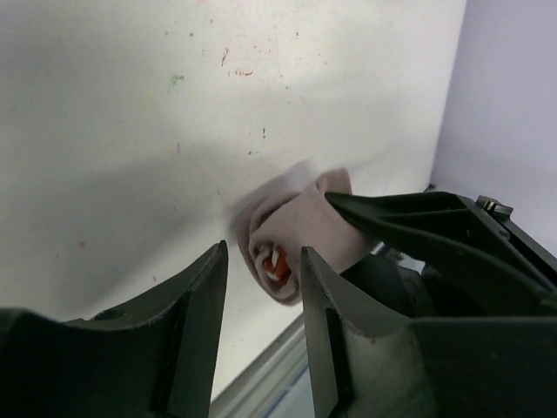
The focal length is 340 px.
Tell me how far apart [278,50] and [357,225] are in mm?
108

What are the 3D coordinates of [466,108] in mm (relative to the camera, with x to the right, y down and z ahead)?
(319, -174, 570)

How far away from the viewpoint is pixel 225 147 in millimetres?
183

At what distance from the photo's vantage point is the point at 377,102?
0.33 meters

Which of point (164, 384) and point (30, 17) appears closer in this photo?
point (164, 384)

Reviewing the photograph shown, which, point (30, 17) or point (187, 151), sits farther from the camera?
point (187, 151)

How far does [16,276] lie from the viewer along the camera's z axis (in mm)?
118

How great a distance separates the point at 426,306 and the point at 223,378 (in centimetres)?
15.0

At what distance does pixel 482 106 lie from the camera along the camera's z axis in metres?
0.56

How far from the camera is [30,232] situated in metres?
0.12

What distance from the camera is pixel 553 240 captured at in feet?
1.85

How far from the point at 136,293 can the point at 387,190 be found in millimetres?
345

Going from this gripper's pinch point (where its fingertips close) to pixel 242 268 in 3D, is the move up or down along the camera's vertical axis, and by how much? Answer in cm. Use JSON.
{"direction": "down", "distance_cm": 2.0}

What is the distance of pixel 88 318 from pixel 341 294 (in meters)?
0.12

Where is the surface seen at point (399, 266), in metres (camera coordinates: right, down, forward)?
(0.079, 0.036, 0.222)

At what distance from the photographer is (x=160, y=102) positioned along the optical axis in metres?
0.14

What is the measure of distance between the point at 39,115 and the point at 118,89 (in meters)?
0.03

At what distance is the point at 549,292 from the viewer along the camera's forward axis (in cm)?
11.6

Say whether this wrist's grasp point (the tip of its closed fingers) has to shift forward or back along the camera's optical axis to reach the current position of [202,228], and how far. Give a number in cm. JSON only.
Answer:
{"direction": "forward", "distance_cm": 3.6}

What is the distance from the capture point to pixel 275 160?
22.2 centimetres

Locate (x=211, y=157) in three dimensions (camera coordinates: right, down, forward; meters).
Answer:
(-0.034, -0.028, 0.176)

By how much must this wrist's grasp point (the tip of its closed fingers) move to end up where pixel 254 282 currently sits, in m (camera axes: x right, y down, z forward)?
(-0.010, 0.033, 0.092)

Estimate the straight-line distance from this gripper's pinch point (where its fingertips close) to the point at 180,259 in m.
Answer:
0.05

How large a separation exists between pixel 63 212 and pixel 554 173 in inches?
25.89

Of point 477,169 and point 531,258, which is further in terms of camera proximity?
point 477,169

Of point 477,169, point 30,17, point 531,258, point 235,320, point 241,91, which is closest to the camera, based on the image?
point 30,17

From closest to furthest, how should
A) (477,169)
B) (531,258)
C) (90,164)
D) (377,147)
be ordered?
(90,164)
(531,258)
(377,147)
(477,169)
